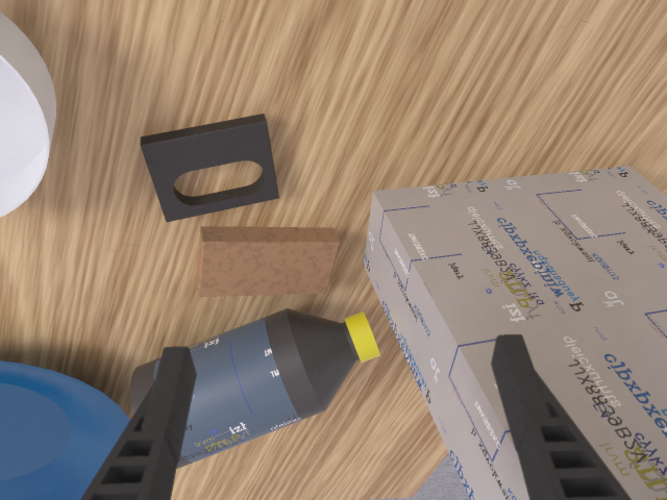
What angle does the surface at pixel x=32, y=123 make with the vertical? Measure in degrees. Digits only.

90

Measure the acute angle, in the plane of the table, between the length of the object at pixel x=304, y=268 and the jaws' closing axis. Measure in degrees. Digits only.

14

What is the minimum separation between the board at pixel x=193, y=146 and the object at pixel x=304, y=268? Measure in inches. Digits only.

0.5

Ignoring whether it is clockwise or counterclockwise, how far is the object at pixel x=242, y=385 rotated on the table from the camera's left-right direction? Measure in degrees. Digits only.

15

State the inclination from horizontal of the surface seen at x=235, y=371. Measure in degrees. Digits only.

66

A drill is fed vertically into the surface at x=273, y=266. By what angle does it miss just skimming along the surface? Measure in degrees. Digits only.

90

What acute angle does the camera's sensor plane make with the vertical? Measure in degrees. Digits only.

47

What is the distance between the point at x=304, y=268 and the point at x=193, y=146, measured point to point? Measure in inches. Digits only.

4.0

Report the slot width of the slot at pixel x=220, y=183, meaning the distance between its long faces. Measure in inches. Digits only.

0.8

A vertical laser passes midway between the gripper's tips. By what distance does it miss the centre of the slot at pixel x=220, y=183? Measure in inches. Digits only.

2.2

